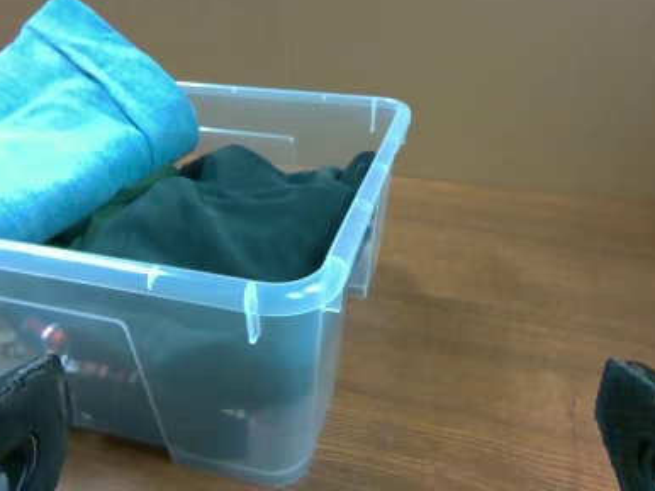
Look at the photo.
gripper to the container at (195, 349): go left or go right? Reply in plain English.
To reach the container at (195, 349), the hand has to go left.
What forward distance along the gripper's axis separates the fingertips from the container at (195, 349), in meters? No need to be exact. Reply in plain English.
The gripper's remaining advance to be level with the container at (195, 349) is 0.12 m.
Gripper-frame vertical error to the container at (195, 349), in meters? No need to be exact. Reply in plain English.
The up/down offset of the container at (195, 349) from the tool axis, in the gripper's own frame, is 0.09 m down.
